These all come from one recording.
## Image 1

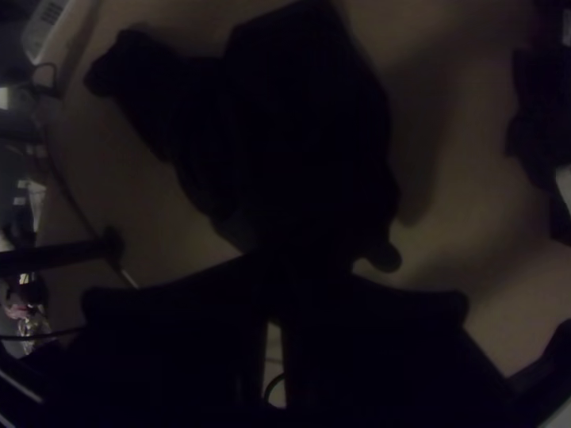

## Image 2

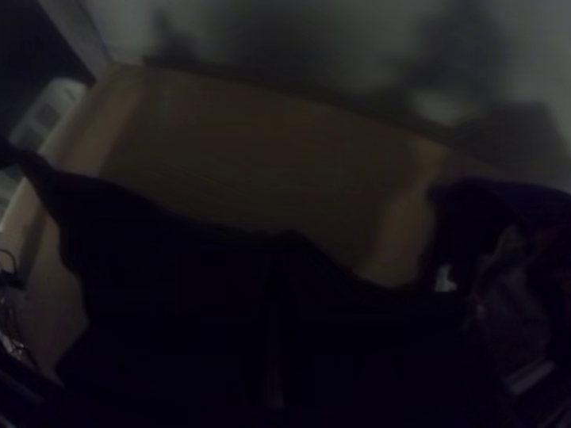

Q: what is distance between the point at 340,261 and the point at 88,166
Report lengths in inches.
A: about 21.5 inches
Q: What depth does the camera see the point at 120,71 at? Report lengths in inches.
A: about 23.6 inches
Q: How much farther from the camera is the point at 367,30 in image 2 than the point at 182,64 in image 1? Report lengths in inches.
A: 3.5 inches
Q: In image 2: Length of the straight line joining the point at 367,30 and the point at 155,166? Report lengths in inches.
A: about 17.6 inches
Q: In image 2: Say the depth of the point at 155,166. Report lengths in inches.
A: about 17.3 inches
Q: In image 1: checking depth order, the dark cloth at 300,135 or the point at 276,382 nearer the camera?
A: the dark cloth at 300,135
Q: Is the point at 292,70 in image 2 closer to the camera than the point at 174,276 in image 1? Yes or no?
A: no
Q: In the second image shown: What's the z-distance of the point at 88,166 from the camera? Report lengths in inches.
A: about 18.9 inches
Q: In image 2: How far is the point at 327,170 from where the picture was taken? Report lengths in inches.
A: about 15.3 inches
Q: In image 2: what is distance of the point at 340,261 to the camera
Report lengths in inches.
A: about 13.4 inches
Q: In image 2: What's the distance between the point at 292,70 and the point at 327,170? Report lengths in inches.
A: about 12.4 inches
